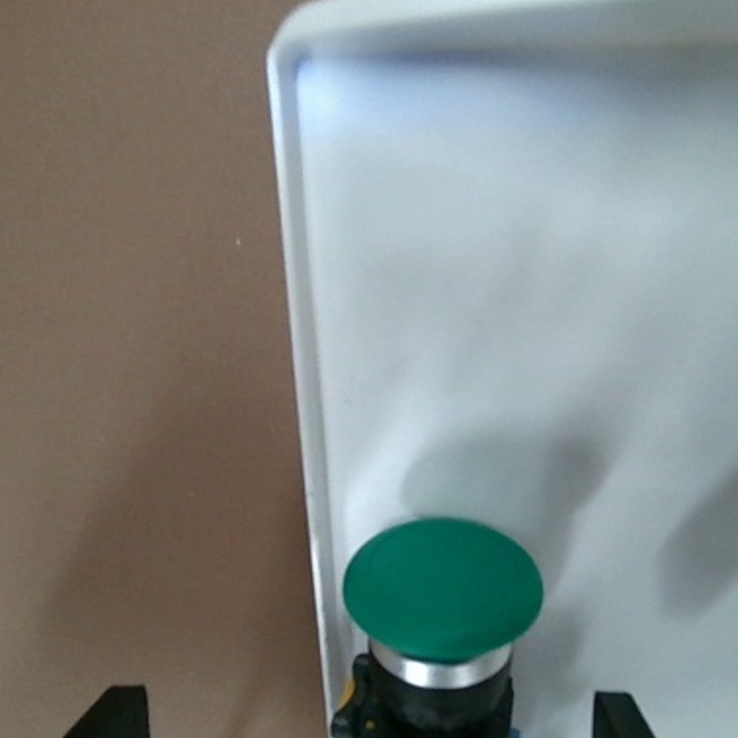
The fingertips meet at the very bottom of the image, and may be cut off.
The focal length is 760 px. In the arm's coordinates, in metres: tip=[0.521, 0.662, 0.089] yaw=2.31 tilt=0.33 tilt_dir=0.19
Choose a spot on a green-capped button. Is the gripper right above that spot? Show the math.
Green-capped button: at (442, 588)
Going straight down, the gripper lands at: (395, 650)
Offset right in the picture ≈ 0.009 m
Offset up in the picture ≈ 0.008 m
Picture right, in the arm's axes = (cos(yaw), sin(yaw)) = (cos(2.31), sin(2.31)) = (-0.674, 0.739)
Picture up, in the arm's axes = (-sin(yaw), cos(yaw)) = (-0.739, -0.674)
Move = offset right · picture right + offset up · picture up = 0.009 · (-0.674, 0.739) + 0.008 · (-0.739, -0.674) = (-0.012, 0.001) m
Target = tip + move = (0.521, 0.662) + (-0.012, 0.001) = (0.509, 0.663) m
Distance to move = √((-0.012)² + 0.001²) = 0.012 m
Lined up (within 0.02 m)? 0.012 < 0.02, so yes
